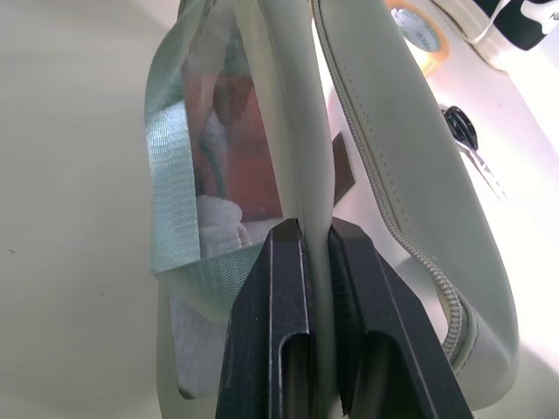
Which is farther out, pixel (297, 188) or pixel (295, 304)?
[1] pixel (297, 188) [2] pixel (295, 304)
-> 1
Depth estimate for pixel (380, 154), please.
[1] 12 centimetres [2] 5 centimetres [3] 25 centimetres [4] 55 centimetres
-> 1
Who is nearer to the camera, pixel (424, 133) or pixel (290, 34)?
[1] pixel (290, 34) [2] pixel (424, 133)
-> 1
